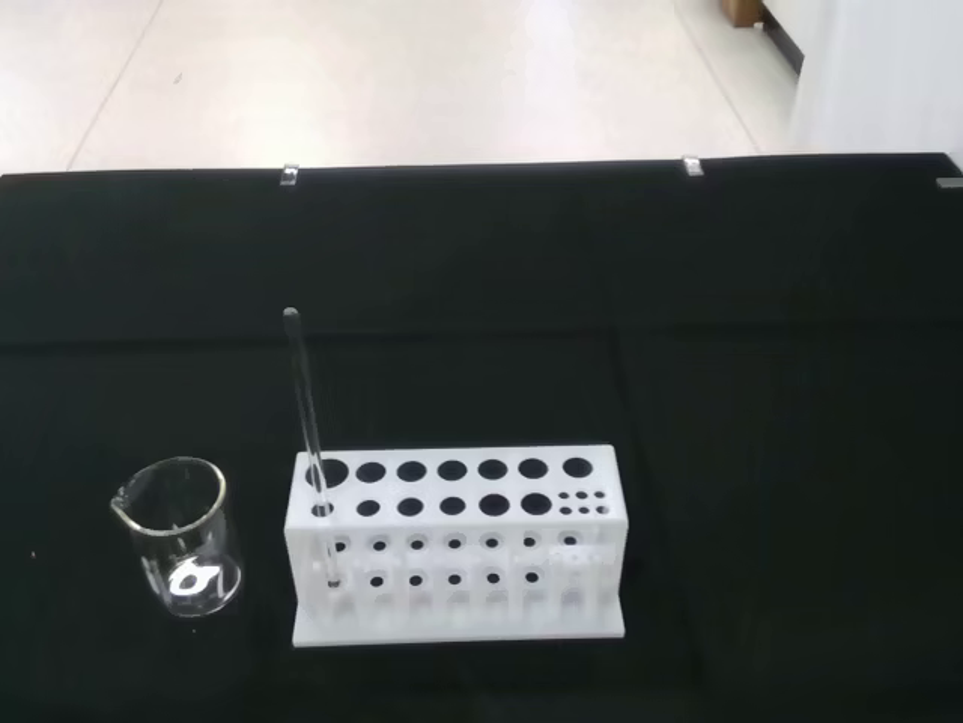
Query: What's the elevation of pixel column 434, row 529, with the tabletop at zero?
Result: 8.4 centimeters
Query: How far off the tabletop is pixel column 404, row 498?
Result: 8.7 centimeters
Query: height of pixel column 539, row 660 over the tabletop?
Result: 0.0 centimeters
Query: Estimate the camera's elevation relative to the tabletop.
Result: 56.6 centimeters
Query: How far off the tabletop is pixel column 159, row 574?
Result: 4.9 centimeters
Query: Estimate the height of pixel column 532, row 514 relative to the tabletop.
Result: 8.7 centimeters
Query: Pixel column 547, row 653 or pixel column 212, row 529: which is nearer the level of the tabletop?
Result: Pixel column 547, row 653
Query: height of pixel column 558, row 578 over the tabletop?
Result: 3.7 centimeters
